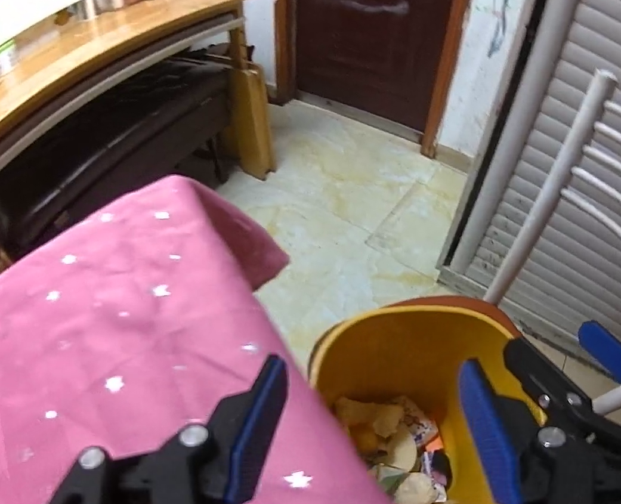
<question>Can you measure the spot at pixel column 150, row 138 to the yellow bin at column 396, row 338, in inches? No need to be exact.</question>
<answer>37 inches.</answer>
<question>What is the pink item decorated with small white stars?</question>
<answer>A tablecloth</answer>
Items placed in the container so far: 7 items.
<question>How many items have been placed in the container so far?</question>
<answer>Seven items have been placed in the container so far.</answer>
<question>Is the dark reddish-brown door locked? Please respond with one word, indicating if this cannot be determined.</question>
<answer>Unknown</answer>
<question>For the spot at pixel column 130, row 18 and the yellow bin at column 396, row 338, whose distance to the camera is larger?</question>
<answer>The spot at pixel column 130, row 18.</answer>
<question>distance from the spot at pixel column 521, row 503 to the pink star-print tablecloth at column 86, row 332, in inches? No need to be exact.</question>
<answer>10 inches.</answer>
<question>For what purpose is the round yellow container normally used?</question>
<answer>Holding rubbish</answer>
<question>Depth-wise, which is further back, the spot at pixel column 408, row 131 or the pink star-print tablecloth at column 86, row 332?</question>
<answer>The spot at pixel column 408, row 131.</answer>
